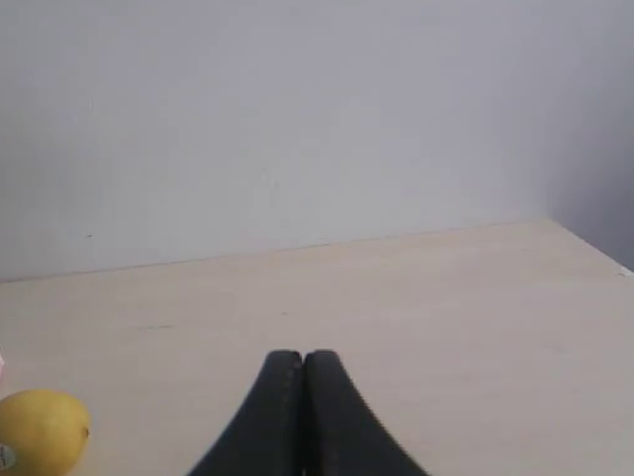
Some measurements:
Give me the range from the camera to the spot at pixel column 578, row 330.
549 millimetres.
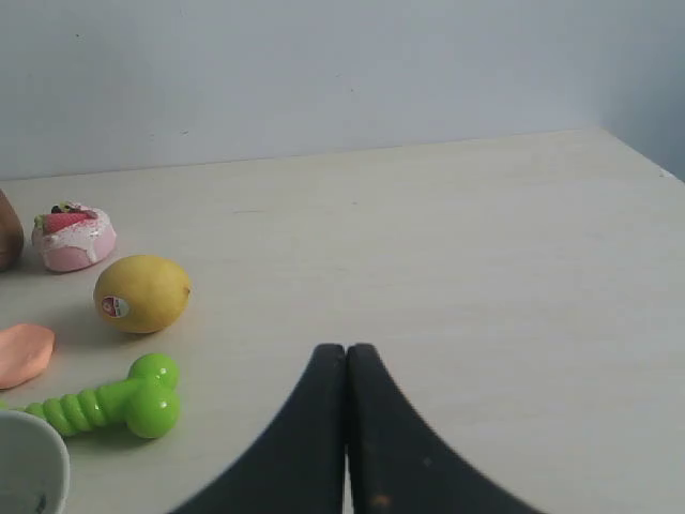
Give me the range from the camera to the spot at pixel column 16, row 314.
440 millimetres.
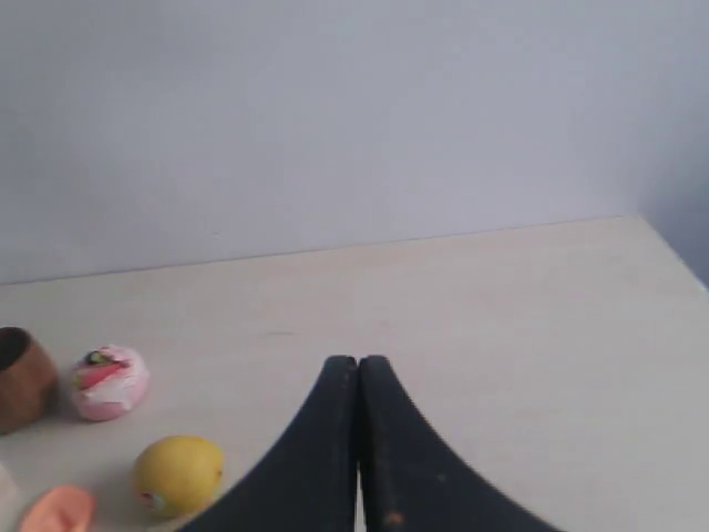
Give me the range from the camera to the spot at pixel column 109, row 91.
548 millimetres.
